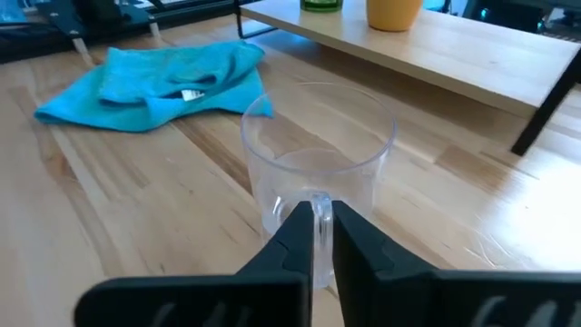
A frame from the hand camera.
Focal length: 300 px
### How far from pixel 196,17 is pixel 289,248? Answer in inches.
22.2in

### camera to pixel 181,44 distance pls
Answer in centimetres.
44.2cm or so.

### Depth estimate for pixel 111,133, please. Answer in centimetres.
The depth is 27.3cm.

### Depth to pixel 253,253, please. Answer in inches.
7.1in, roughly.

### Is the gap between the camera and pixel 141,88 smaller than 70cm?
yes

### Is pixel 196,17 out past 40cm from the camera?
yes

